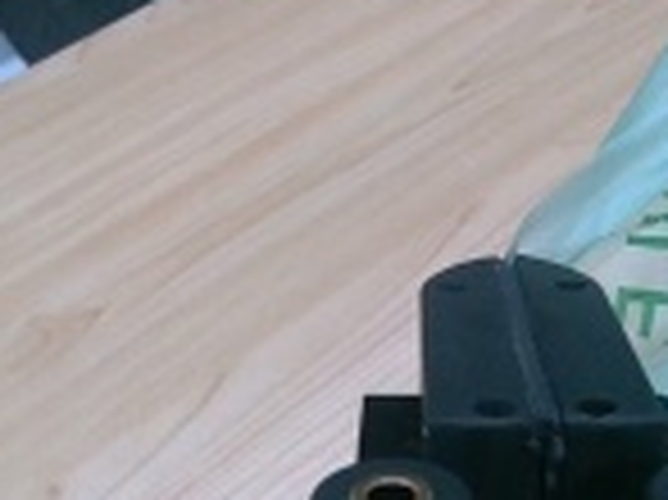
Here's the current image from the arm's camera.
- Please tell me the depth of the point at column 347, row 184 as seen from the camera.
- The depth of the point at column 347, row 184 is 39.5 cm.
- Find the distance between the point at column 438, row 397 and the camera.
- The estimated depth of the point at column 438, row 397 from the camera is 8.8 cm.
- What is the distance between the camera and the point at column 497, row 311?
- The photo places the point at column 497, row 311 at a depth of 11.2 cm.
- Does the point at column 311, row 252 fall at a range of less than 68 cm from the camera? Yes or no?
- Yes.
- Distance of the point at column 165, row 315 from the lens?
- The estimated depth of the point at column 165, row 315 from the camera is 36.5 cm.
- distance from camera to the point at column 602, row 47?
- From the lens, the point at column 602, row 47 is about 42.0 cm away.
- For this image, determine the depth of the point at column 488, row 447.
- From the look of it, the point at column 488, row 447 is 8.3 cm from the camera.
